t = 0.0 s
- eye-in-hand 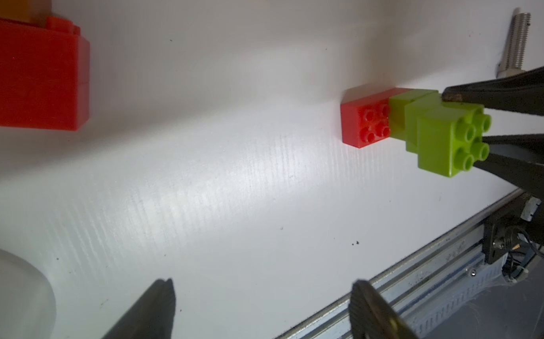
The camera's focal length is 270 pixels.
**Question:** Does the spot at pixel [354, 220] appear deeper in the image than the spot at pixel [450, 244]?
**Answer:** no

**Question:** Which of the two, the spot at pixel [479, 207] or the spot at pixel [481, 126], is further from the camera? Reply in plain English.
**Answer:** the spot at pixel [479, 207]

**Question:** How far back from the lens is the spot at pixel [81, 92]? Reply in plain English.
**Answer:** About 0.115 metres from the camera.

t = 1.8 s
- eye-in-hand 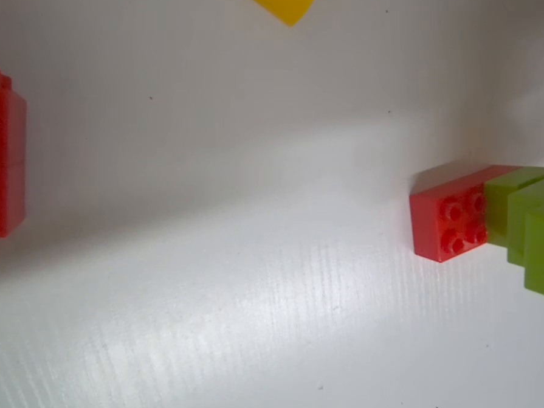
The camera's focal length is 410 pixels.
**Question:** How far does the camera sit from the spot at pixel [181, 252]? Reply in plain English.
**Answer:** The spot at pixel [181, 252] sits about 0.169 metres away.

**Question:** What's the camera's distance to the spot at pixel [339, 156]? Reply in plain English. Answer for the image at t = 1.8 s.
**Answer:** Estimated at 0.191 metres.

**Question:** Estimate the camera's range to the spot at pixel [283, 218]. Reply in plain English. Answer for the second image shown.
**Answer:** Roughly 0.184 metres.

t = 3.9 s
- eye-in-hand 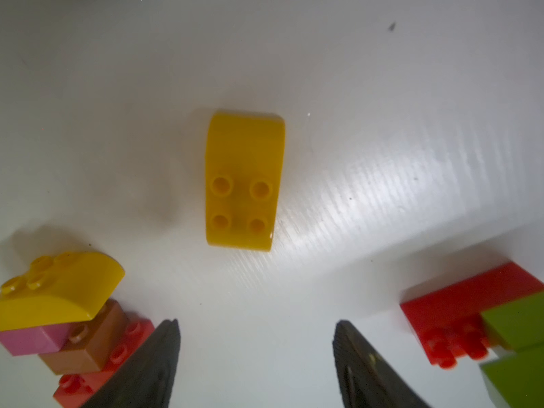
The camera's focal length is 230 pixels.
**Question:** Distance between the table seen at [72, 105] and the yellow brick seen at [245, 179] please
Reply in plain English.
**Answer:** ~0.085 metres

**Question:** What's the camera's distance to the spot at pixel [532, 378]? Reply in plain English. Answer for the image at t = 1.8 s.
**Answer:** 0.268 metres, roughly.

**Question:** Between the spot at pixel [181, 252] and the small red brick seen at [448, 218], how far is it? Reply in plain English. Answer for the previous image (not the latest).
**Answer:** I'd say 0.125 metres.

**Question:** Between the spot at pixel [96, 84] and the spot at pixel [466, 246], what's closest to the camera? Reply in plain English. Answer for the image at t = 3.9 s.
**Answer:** That's the spot at pixel [96, 84].

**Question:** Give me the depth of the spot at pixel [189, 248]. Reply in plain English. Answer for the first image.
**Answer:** Approximately 0.187 metres.

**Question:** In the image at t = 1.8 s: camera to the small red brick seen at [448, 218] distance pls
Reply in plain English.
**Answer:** 0.193 metres, roughly.

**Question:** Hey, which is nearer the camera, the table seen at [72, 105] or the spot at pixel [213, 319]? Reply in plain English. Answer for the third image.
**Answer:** The table seen at [72, 105].

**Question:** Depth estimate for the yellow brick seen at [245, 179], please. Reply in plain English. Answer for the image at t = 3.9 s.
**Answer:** Depth: 0.094 metres.

